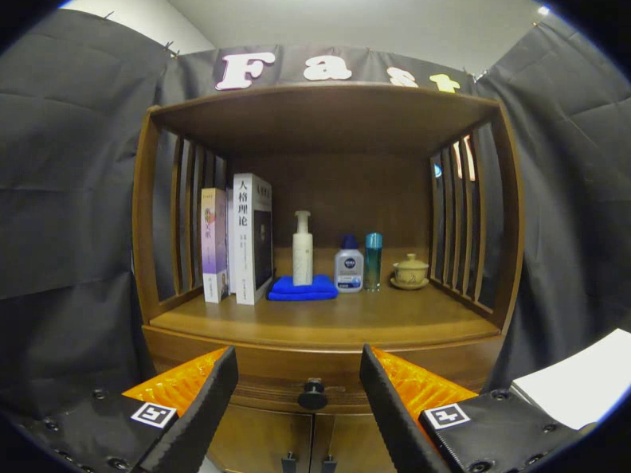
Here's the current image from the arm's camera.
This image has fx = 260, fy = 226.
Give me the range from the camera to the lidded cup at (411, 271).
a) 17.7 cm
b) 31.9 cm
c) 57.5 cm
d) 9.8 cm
c)
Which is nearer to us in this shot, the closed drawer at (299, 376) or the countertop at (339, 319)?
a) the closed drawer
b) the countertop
a)
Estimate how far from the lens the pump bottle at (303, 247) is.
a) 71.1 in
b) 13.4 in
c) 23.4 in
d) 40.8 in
c)
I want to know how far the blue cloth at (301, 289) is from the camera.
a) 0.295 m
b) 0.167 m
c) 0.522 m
c)
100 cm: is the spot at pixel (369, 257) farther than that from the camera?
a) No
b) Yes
a)
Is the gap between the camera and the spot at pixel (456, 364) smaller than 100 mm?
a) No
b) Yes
a)
